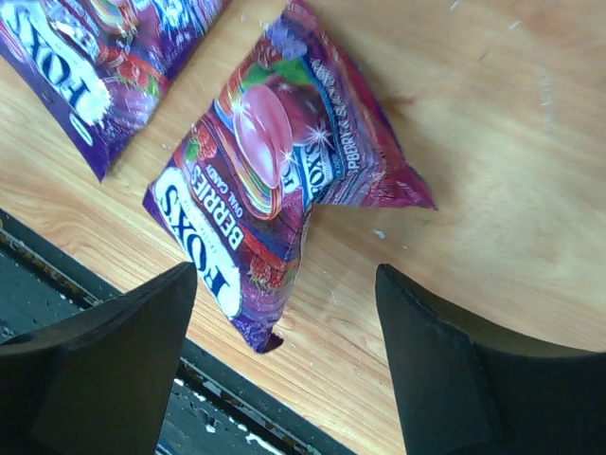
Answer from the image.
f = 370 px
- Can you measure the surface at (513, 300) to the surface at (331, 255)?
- Approximately 10.1 centimeters.
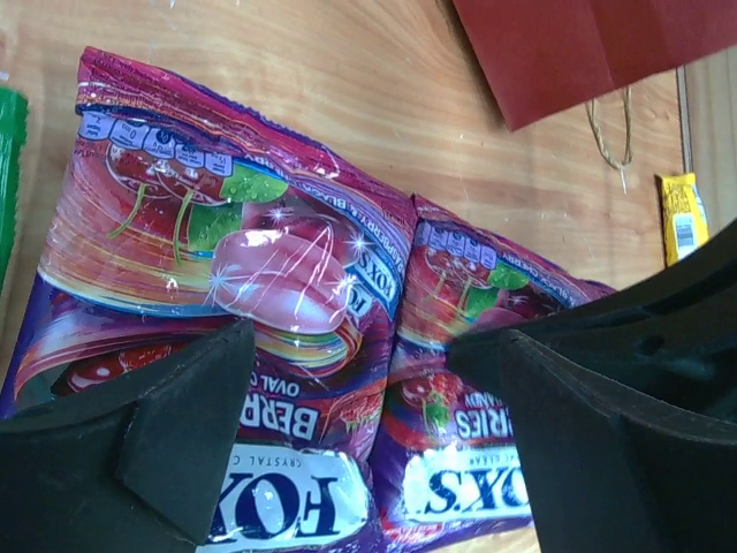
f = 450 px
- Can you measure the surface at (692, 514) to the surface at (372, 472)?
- Approximately 13.7 centimeters.
